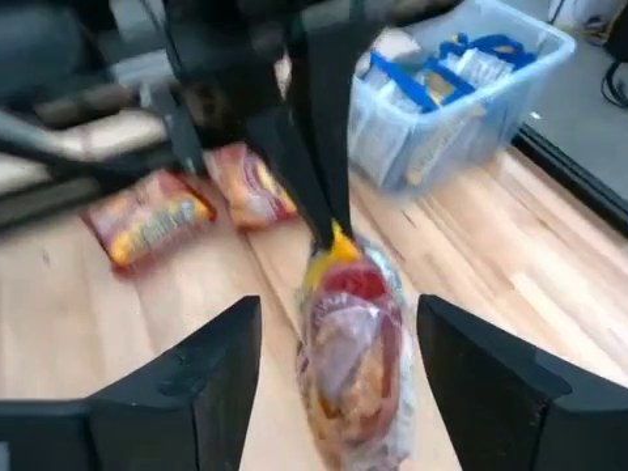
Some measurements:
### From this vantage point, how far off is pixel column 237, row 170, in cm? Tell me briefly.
Seen from the camera, pixel column 237, row 170 lies at a depth of 52.8 cm.

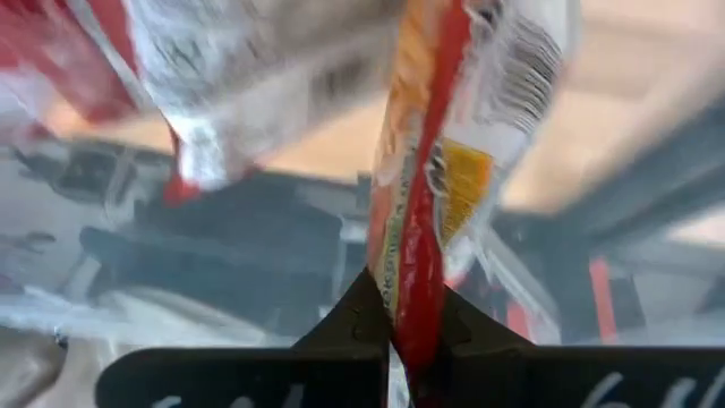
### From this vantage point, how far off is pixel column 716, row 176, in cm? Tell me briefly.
Seen from the camera, pixel column 716, row 176 lies at a depth of 25.8 cm.

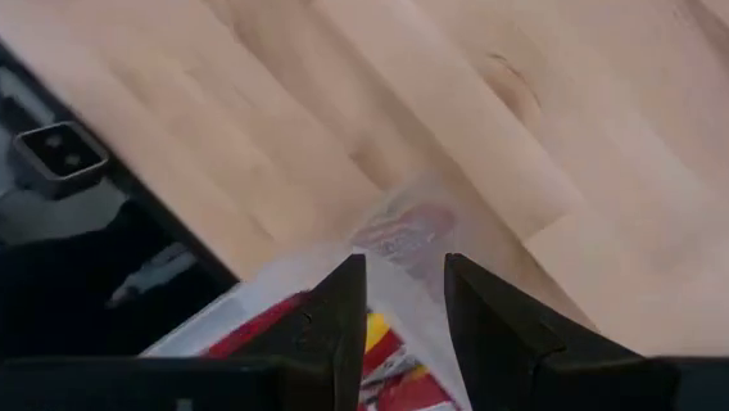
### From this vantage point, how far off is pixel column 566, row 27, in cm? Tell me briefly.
Seen from the camera, pixel column 566, row 27 lies at a depth of 20.1 cm.

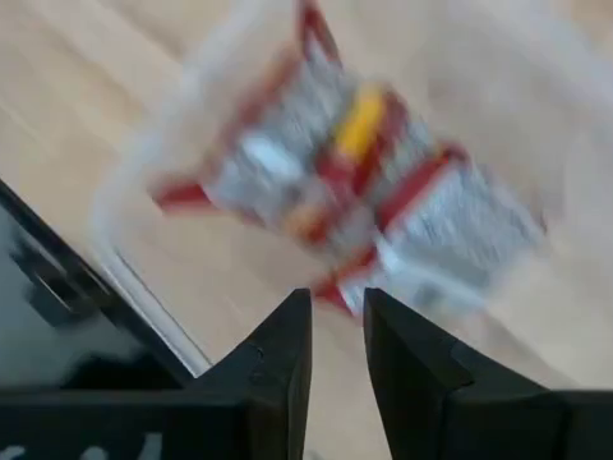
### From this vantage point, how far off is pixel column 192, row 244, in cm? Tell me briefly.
Seen from the camera, pixel column 192, row 244 lies at a depth of 34.2 cm.

